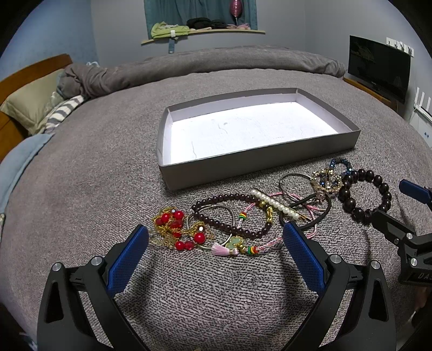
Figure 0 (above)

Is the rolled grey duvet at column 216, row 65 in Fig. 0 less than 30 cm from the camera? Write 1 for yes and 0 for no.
0

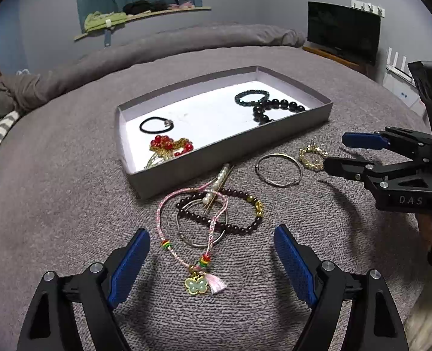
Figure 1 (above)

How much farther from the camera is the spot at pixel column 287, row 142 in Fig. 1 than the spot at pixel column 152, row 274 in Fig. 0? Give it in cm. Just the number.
10.0

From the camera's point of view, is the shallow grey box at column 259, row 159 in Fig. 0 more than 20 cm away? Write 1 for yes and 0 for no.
0

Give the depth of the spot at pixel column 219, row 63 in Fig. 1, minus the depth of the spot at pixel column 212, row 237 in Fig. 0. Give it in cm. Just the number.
35.7

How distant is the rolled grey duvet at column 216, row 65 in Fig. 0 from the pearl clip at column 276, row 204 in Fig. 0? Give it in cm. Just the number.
74.4

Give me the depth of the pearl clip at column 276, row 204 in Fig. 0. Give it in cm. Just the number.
14.6

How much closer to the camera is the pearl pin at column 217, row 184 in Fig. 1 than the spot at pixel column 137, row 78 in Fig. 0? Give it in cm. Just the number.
45.9

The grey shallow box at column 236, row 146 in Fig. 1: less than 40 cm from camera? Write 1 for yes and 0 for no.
1

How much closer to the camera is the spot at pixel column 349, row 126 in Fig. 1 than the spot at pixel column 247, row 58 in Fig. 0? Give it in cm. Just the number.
40.5

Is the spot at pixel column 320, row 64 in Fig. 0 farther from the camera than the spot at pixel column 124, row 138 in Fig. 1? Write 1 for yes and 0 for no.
1

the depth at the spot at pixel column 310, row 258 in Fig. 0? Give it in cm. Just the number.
6.8

